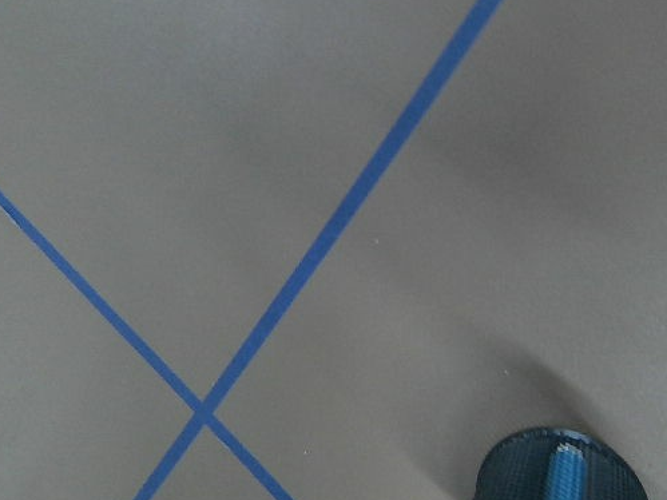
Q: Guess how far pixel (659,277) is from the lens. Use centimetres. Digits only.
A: 28.4
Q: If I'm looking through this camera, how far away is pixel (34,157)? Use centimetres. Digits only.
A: 43.3
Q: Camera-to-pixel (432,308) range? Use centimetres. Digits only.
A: 33.0
